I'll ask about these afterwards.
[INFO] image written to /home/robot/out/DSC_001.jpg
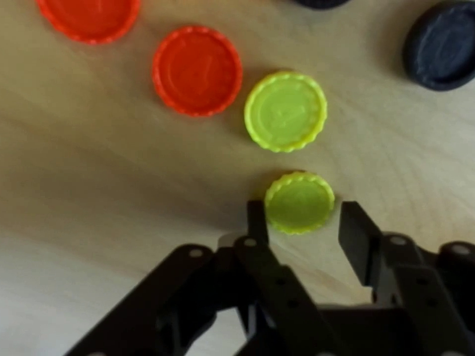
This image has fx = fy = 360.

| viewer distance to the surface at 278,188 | 160 mm |
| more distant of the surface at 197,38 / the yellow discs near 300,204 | the yellow discs near 300,204 |
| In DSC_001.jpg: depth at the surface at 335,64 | 137 mm |
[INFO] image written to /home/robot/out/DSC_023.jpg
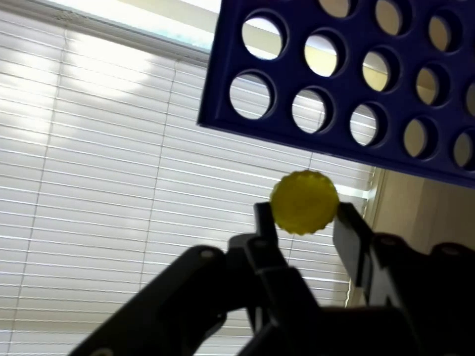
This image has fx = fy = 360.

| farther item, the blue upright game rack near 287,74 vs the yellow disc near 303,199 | the blue upright game rack |
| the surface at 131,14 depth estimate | 684 mm |
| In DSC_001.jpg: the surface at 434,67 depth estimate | 134 mm |
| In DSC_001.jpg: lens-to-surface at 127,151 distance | 150 mm |
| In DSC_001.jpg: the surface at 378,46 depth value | 134 mm |
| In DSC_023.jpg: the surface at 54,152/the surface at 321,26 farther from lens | the surface at 54,152 |
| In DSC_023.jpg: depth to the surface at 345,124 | 212 mm |
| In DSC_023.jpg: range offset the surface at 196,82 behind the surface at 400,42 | 509 mm |
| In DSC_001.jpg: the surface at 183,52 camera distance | 127 mm |
